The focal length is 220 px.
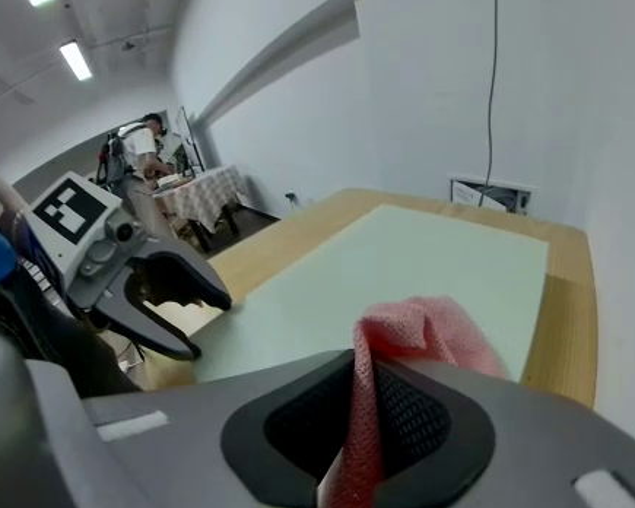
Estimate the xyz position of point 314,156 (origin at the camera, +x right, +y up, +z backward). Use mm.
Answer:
(-35, 638, -1385)

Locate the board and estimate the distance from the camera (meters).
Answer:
(394,270), 0.211 meters

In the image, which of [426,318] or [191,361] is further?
[191,361]

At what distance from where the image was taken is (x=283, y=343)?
0.18m

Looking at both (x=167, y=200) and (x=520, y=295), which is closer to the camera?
(x=520, y=295)

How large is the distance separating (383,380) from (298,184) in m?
1.77

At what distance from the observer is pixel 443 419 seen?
0.05m

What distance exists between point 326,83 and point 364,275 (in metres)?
1.20

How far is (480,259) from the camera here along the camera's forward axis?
183 millimetres

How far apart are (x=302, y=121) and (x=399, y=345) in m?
1.50

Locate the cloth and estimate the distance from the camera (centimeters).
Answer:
(409, 335), 9.9 centimeters

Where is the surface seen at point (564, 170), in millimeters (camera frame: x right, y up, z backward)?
(676, 229, -349)

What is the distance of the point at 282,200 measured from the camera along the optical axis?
7.007ft

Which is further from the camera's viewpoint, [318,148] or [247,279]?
[318,148]

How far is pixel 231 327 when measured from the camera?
212mm

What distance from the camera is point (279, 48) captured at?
3.499ft

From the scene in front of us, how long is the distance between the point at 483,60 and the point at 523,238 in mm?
633

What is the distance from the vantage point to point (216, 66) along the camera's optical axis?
159.9 centimetres

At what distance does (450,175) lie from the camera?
696 mm
